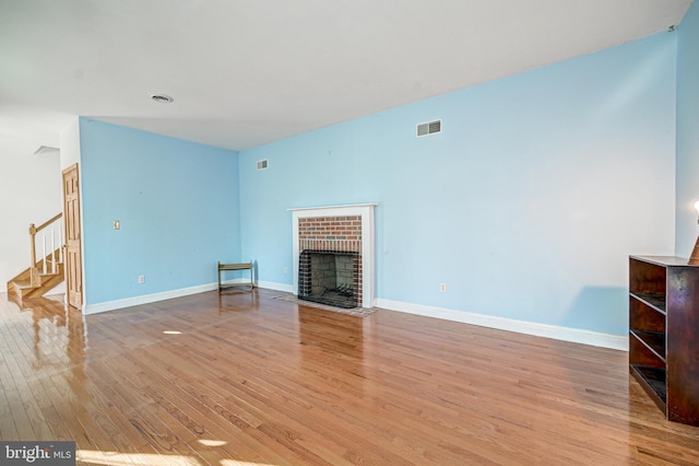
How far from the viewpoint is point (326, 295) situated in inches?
191

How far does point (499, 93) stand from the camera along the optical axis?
10.7 feet

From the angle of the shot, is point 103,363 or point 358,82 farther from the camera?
point 358,82

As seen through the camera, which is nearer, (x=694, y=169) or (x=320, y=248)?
(x=694, y=169)

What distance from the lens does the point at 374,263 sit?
427 cm

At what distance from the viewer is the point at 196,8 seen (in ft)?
6.89

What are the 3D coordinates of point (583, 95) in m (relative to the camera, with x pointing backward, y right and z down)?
(-2.82, 2.19, -1.28)

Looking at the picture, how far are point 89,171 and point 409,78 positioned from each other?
443cm

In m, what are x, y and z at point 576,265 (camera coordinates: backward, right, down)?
(-2.88, 2.16, 0.31)

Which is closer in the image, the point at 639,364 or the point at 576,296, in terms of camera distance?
the point at 639,364

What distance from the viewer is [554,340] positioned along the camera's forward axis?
116 inches

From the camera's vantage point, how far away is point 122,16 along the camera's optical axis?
2.17 m

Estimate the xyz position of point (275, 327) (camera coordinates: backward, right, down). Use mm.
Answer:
(-3486, -851, 1091)

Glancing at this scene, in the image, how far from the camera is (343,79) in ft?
10.6

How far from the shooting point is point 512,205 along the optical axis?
3.21 m

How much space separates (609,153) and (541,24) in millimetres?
1292

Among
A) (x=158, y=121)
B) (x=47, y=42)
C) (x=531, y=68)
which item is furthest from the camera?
(x=158, y=121)

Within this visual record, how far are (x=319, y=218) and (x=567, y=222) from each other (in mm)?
3186

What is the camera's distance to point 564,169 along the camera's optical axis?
2924 mm

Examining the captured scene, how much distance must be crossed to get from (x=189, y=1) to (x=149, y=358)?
285 centimetres

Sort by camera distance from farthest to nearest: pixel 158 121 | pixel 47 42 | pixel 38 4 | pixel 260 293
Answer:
pixel 260 293, pixel 158 121, pixel 47 42, pixel 38 4

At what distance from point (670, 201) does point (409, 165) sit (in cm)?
244

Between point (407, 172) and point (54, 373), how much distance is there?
3.97m
